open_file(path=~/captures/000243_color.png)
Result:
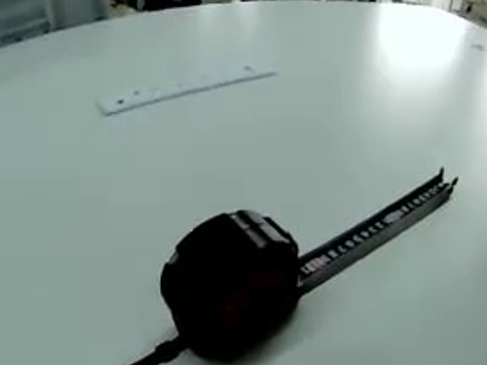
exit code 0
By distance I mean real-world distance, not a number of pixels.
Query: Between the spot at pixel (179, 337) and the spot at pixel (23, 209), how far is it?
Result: 0.212 meters.
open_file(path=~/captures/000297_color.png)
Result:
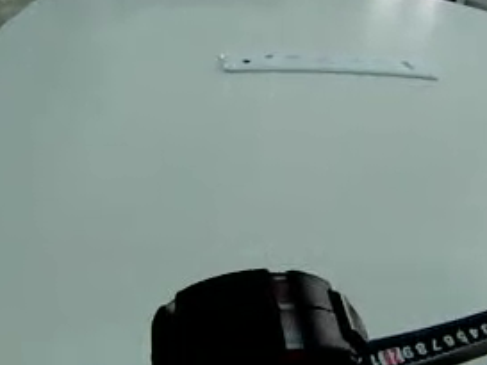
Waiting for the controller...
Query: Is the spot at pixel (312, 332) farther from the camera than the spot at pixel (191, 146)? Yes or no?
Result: No.
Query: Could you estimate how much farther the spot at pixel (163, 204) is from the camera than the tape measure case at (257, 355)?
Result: 0.153 meters.
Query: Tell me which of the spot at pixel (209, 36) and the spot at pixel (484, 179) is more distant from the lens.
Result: The spot at pixel (209, 36).
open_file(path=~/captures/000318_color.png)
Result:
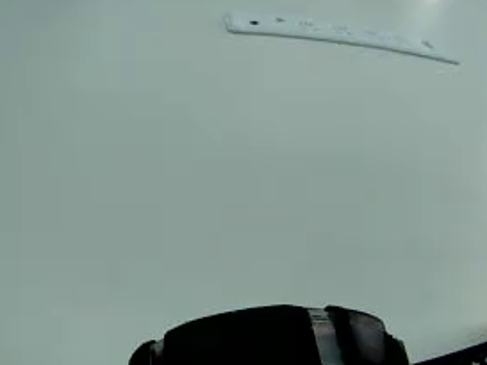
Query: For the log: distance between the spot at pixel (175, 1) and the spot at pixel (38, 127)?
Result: 0.251 meters.
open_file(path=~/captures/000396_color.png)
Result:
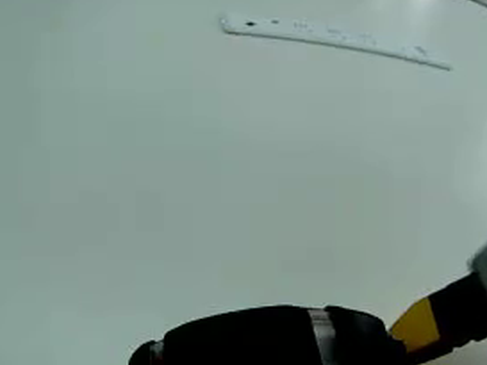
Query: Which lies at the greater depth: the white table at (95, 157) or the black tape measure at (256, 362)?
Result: The white table.
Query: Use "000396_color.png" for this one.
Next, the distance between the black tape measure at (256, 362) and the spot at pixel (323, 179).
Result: 0.172 meters.
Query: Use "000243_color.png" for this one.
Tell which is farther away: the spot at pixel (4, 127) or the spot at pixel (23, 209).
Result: The spot at pixel (4, 127).
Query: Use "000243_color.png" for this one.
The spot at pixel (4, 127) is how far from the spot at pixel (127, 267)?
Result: 0.336 meters.
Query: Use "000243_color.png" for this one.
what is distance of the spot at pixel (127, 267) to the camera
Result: 0.282 meters.
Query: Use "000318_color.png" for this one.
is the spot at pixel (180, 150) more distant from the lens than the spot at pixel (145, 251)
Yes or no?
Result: Yes.
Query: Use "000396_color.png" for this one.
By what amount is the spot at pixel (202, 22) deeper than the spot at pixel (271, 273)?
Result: 0.183 meters.
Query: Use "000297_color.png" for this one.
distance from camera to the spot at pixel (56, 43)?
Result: 0.494 meters.
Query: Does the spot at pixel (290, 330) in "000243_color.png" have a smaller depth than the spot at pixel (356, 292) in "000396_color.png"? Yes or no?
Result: No.
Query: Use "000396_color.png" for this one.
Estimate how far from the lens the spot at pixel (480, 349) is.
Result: 0.163 meters.
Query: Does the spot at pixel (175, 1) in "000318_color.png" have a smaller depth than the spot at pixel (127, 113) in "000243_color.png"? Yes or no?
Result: Yes.
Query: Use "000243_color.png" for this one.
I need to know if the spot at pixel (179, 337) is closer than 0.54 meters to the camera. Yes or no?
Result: Yes.
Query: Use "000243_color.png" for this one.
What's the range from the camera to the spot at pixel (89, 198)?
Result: 0.344 meters.
